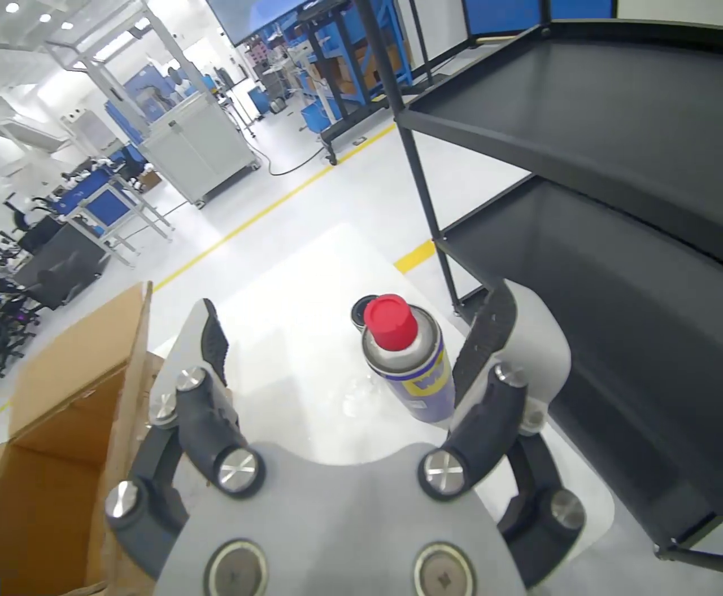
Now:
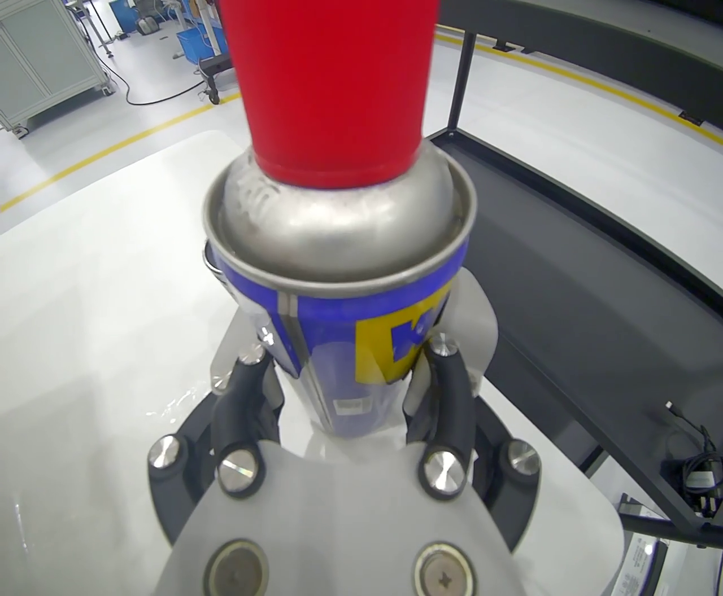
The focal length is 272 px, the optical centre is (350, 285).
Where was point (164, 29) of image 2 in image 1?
[289, 106]
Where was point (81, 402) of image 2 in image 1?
[291, 391]
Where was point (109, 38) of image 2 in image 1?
[251, 121]
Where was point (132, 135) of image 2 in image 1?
[276, 200]
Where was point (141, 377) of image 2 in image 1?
[320, 380]
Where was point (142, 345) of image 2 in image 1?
[319, 363]
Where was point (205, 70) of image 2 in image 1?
[325, 139]
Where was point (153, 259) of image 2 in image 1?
[319, 313]
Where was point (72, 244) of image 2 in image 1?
[274, 303]
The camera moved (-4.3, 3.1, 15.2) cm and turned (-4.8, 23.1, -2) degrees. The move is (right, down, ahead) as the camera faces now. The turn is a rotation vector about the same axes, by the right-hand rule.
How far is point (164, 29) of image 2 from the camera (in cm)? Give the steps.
In image 1: (289, 106)
Lens distortion: too large to triangulate
Estimated depth ≈ 334.9 cm
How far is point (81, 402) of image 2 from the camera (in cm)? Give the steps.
In image 1: (291, 391)
Lens distortion: too large to triangulate
Estimated depth ≈ 19.1 cm
